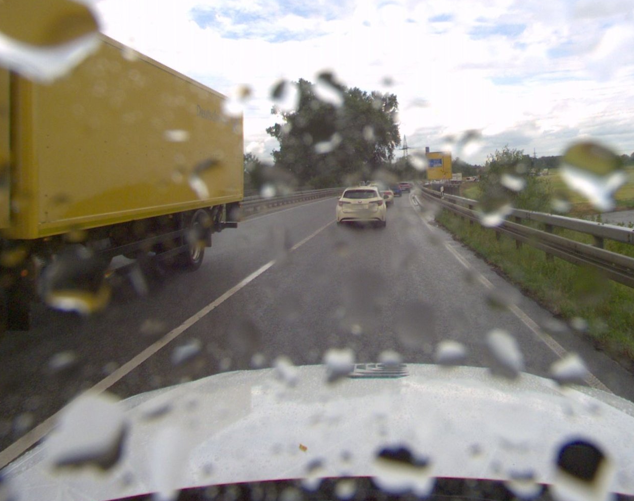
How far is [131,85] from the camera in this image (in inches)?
253

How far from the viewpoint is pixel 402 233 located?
14915 mm

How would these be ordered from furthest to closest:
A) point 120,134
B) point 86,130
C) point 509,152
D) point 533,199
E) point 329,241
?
point 509,152 → point 533,199 → point 329,241 → point 120,134 → point 86,130

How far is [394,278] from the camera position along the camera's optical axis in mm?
7977

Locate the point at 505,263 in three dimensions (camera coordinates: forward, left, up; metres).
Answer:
(8.54, -3.35, -0.22)

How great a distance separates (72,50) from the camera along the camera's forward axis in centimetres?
544

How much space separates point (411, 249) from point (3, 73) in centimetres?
854

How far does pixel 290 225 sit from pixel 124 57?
11921 millimetres

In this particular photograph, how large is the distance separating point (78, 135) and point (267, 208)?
24667 millimetres

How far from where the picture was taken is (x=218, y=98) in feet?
31.8

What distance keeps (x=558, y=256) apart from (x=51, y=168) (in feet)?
21.3

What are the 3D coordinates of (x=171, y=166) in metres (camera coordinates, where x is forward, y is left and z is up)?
(7.72, 2.21, 1.30)

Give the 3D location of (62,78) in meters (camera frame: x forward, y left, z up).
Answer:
(5.30, 2.69, 1.82)

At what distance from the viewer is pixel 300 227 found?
17.8 metres

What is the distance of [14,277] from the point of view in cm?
483

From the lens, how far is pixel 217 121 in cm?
965

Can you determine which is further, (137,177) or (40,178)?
(137,177)

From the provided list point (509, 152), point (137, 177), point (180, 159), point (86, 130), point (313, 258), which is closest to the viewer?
point (86, 130)

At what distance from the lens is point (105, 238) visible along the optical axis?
6162 millimetres

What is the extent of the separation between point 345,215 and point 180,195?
921cm

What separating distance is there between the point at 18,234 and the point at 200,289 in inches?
115

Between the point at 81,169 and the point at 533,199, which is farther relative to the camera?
the point at 533,199

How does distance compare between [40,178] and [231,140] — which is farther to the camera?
[231,140]
